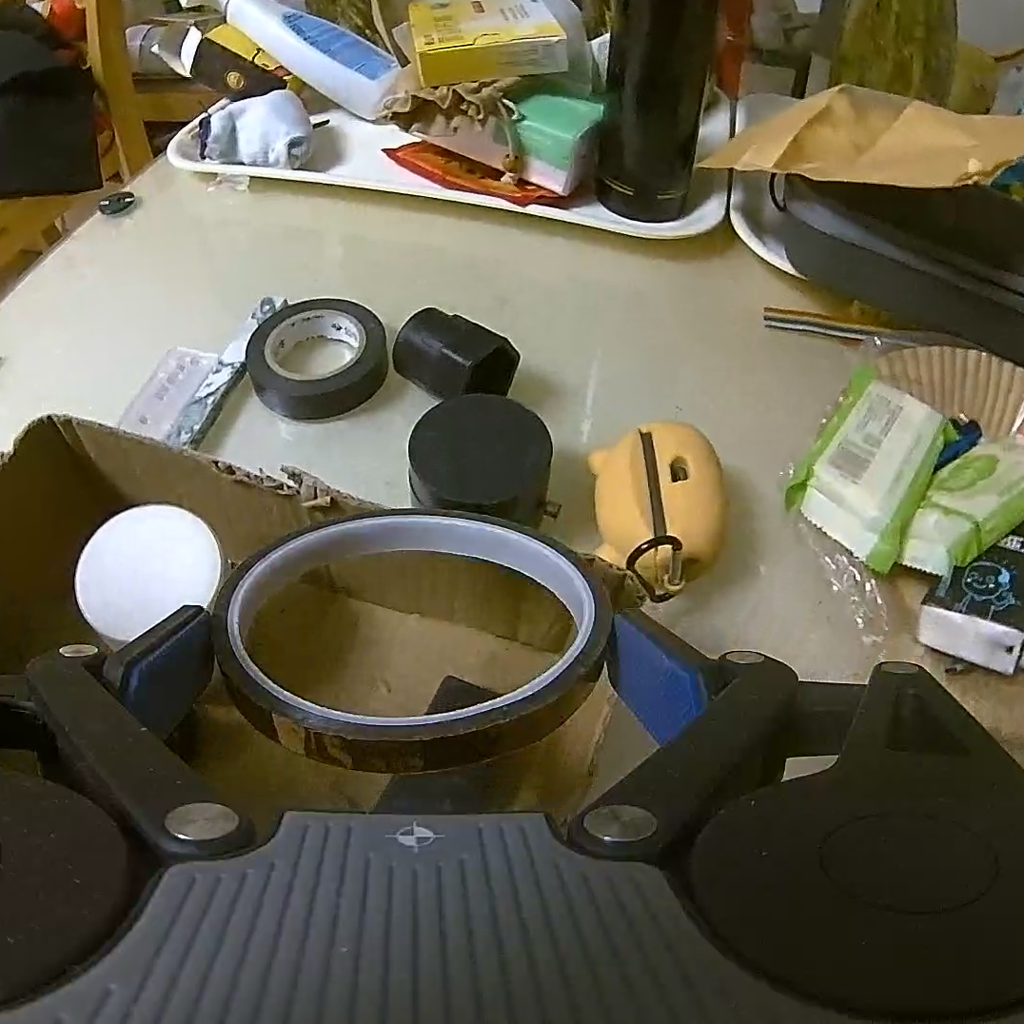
If the robot shifts sideways to the camera's right, does it go away from or toward the black tape roll at pixel [307, 399]? -> away from
For someone being photographed and looking back at this camera, is the wicker plate at pixel [979, 385] on their left or right? -> left
After a quarter turn to the right, which edge would the white tray at pixel [350, 145] be closer to, the top or bottom? -> top
